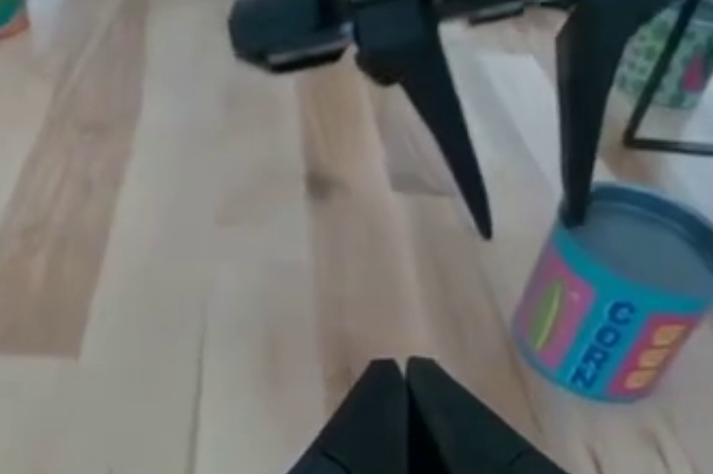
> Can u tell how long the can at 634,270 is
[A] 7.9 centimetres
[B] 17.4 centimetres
[A]
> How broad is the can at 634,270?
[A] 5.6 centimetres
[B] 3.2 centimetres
[A]
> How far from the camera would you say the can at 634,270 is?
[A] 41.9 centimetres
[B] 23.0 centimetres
[B]
